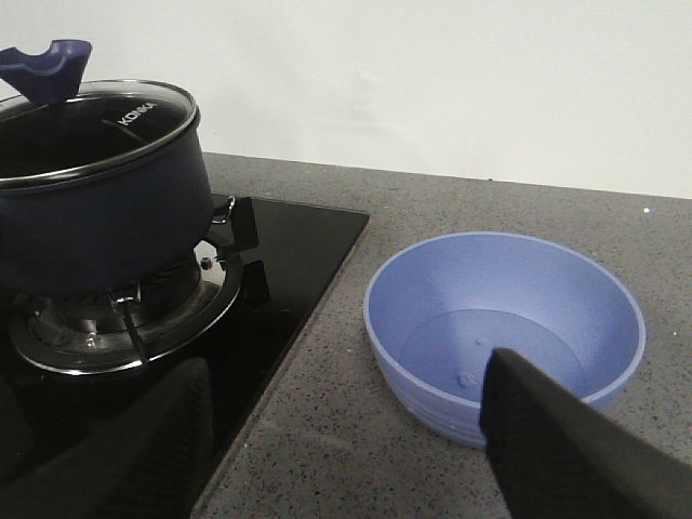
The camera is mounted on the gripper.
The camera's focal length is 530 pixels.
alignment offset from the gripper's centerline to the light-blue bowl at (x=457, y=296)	Right 0.079 m, then down 0.092 m
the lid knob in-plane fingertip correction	Left 0.190 m, then up 0.053 m
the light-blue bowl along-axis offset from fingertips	0.238 m
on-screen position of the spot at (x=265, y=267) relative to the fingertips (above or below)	Above
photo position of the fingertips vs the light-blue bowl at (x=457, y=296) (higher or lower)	Lower
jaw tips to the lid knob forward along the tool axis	0.261 m
